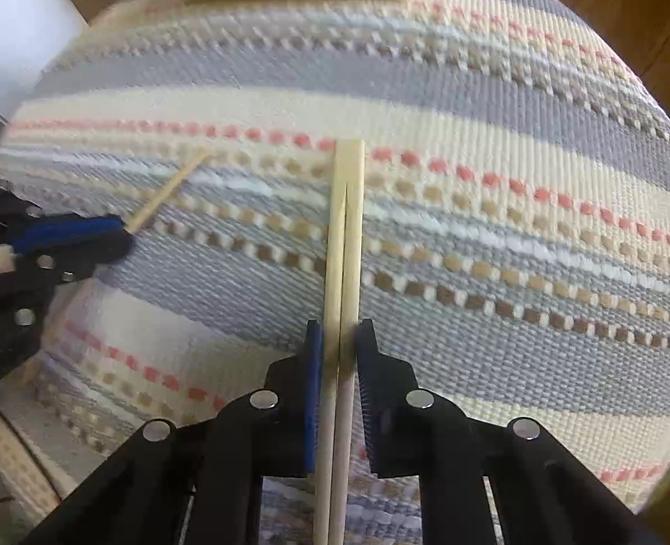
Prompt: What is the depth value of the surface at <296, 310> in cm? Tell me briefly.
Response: The depth of the surface at <296, 310> is 14.1 centimetres.

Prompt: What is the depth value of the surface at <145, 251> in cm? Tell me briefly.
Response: The depth of the surface at <145, 251> is 15.6 centimetres.

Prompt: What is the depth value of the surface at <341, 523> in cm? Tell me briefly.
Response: The depth of the surface at <341, 523> is 11.4 centimetres.

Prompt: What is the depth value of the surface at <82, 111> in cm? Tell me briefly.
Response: The depth of the surface at <82, 111> is 19.0 centimetres.

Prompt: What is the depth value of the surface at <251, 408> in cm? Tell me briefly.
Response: The depth of the surface at <251, 408> is 7.6 centimetres.

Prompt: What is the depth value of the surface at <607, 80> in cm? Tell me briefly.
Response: The depth of the surface at <607, 80> is 14.4 centimetres.

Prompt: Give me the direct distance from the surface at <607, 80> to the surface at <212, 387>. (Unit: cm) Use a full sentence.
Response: The segment joining the surface at <607, 80> and the surface at <212, 387> has a length of 28.4 centimetres.

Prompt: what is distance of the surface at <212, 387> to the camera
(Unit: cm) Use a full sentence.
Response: From the viewpoint of this photo, the surface at <212, 387> is 13.8 centimetres away.

